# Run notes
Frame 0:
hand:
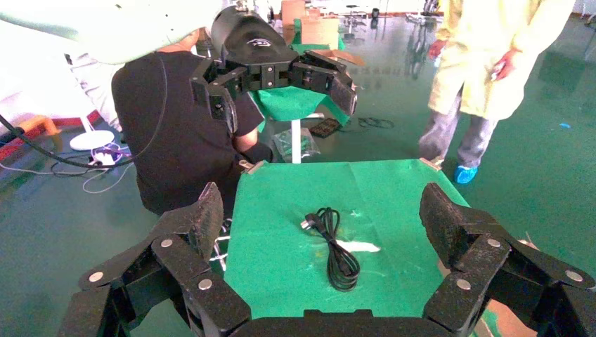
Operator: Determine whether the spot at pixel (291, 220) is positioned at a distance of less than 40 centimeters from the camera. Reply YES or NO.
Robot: NO
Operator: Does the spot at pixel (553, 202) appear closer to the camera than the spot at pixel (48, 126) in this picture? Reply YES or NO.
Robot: YES
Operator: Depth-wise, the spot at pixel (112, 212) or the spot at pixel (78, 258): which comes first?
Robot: the spot at pixel (78, 258)
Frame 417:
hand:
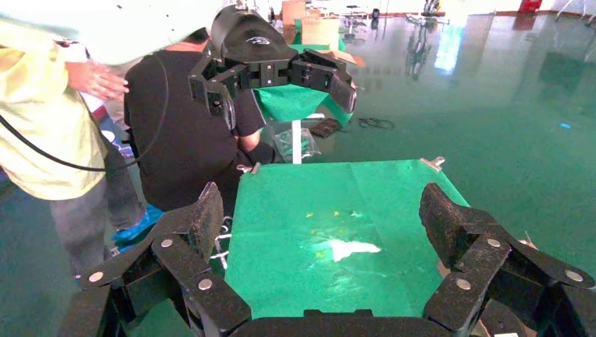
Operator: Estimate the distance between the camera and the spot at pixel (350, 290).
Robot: 58 centimeters
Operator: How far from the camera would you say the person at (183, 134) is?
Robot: 98 centimeters
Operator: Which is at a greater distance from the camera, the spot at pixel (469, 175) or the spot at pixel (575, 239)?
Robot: the spot at pixel (469, 175)
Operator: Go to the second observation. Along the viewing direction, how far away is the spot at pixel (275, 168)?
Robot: 95 centimeters
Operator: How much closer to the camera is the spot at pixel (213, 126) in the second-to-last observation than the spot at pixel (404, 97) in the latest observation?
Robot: 233 centimeters
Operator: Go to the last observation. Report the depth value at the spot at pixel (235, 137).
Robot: 105 centimeters
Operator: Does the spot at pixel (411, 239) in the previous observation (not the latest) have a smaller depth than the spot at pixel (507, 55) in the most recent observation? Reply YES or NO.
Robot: YES
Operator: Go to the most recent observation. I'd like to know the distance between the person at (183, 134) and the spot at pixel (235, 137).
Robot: 17 centimeters
